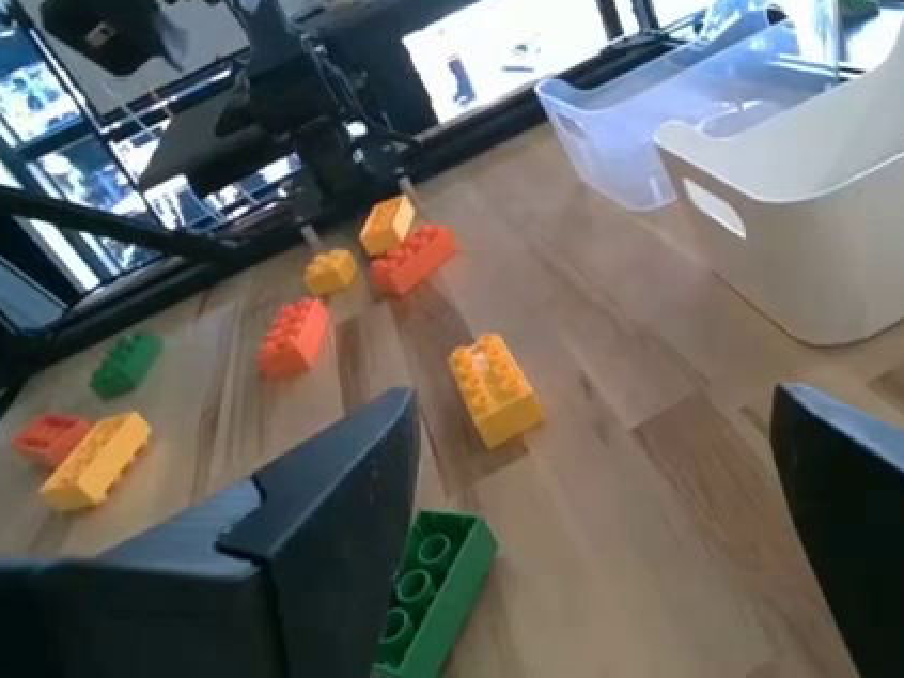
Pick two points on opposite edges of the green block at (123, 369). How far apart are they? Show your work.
Actual size ~ 6.7 cm
Edges: (102, 399), (150, 334)
Apparent size = sqrt((150 - 102)**2 + (399 - 334)**2) = 81 px
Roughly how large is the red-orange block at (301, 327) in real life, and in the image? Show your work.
Actual size ~ 6.5 cm
Edges: (276, 377), (315, 300)
Apparent size = sqrt((315 - 276)**2 + (377 - 300)**2) = 86 px
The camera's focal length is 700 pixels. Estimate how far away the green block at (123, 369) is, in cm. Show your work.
Depth = focal length * actual size / apparent size = 700 * 6.7 / 81 = 57.9 cm
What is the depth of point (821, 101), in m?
0.398
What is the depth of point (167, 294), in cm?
70.1
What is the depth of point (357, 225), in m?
0.692
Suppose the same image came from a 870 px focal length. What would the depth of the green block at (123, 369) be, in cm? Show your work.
Depth = focal length * actual size / apparent size = 870 * 6.7 / 81 = 72.0 cm
